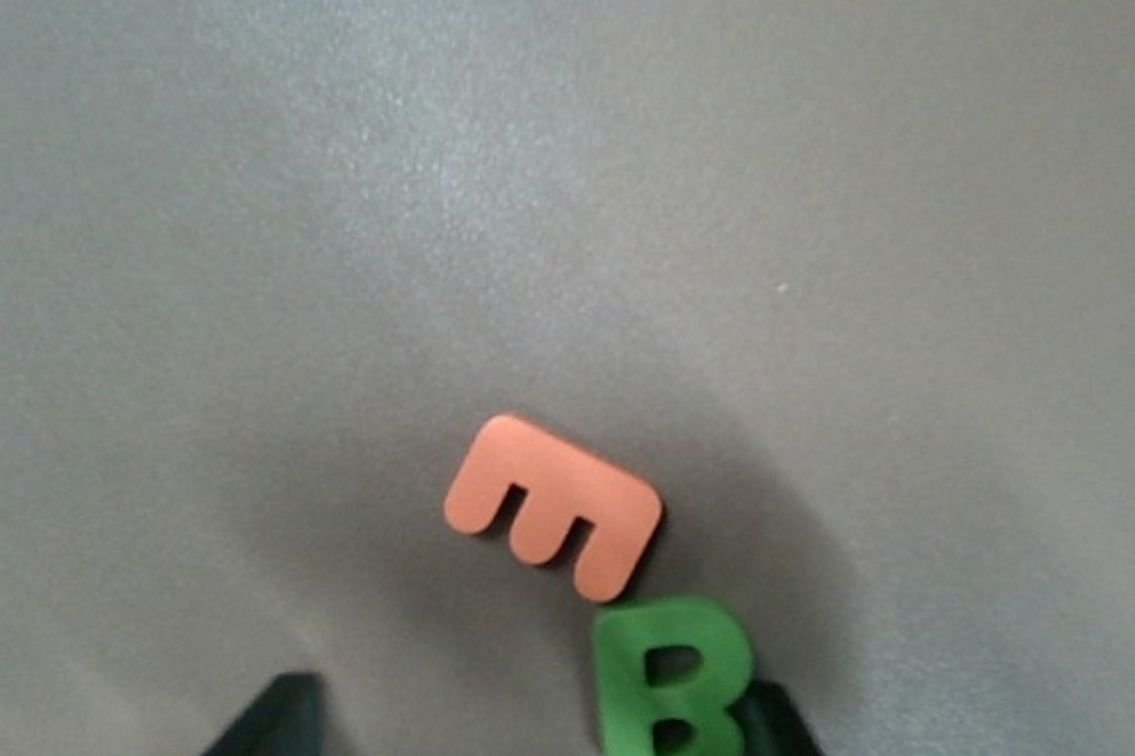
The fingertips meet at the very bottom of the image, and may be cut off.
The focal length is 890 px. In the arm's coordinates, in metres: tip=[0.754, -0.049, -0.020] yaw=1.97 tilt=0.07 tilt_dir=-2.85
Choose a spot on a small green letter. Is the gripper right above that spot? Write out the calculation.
Small green letter: pixel (688, 702)
Where the gripper would land: (531, 733)
Gap right in the image ≈ 0.027 m
Gap up in the image ≈ 0.013 m
Image right, in the arm's axes = (cos(yaw), sin(yaw)) = (cos(1.97), sin(1.97)) = (-0.389, 0.921)
Image up, in the arm's axes = (-sin(yaw), cos(yaw)) = (-0.921, -0.389)
Move = gap right · image right + gap up · image up = 0.027 · (-0.389, 0.921) + 0.013 · (-0.921, -0.389) = (-0.022, 0.020) m
Goal = tip + move = (0.754, -0.049) + (-0.022, 0.020) = (0.732, -0.029) m
Length of the move = √((-0.022)² + 0.020²) = 0.030 m
Lined up (within 0.02 m)? 0.030 ≥ 0.02, so no
